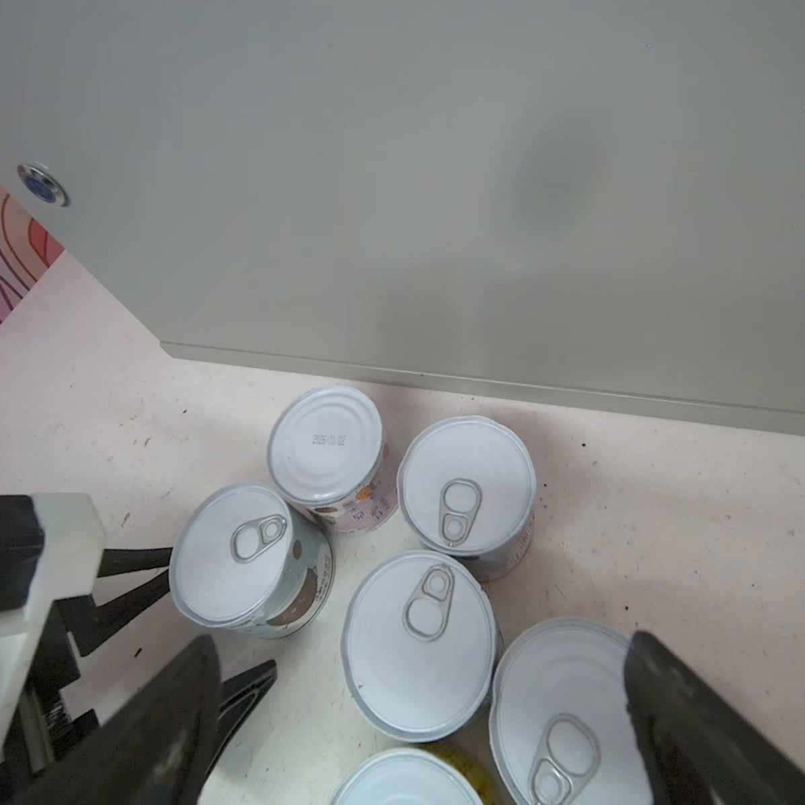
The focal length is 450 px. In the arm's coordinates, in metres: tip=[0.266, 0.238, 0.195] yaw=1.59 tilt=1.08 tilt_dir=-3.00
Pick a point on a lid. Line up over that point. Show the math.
Lid: pixel (420, 632)
Where the gripper would land: (476, 692)
Gap right in the picture ≈ -0.024 m
Gap up in the picture ≈ 0.023 m
Picture right, in the arm's axes = (cos(yaw), sin(yaw)) = (cos(1.59), sin(1.59)) = (-0.019, 1.000)
Picture up, in the arm's axes = (-sin(yaw), cos(yaw)) = (-1.000, -0.019)
Move = gap right × picture right + gap up × picture up = -0.024 × (-0.019, 1.000) + 0.023 × (-1.000, -0.019) = (-0.023, -0.024) m
Target = tip + move = (0.266, 0.238) + (-0.023, -0.024) = (0.243, 0.214) m
Distance to move = √((-0.023)² + (-0.024)²) = 0.033 m
Lined up before moving (within 0.02 m)? 0.033 ≥ 0.02, so no
